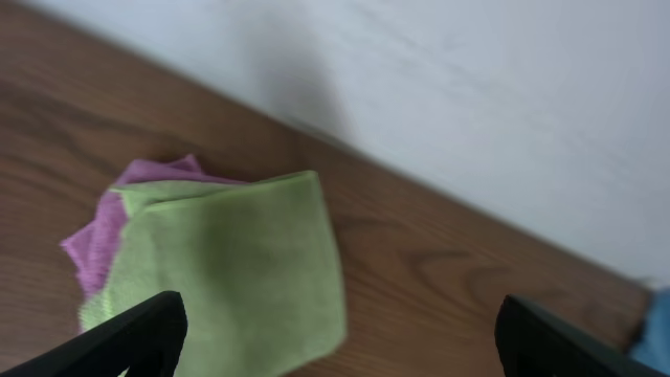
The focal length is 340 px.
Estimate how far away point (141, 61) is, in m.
0.35
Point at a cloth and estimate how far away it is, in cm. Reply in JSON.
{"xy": [226, 244], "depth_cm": 22.8}
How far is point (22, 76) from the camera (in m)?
0.29
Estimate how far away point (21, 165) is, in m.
0.27
